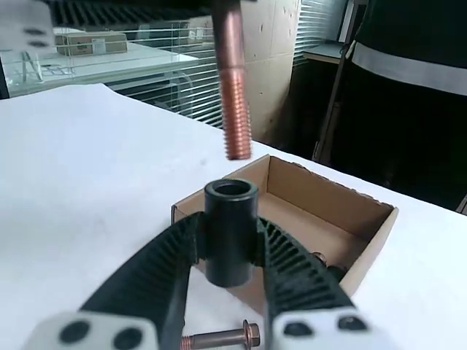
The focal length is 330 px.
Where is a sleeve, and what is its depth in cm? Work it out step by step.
Position in the image: (231, 230)
Opposite edges: (231, 179), (231, 286)
Span in the image = 286 - 179 = 107 px
Real span ≈ 4.3 cm
Distance = focal length * real span / span in the image = 330 * 4.3 / 107 = 13.3 cm
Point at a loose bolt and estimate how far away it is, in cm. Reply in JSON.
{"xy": [220, 339], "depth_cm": 23.4}
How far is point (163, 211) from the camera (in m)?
0.37
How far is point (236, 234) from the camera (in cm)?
12.3
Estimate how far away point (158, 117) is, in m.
0.60
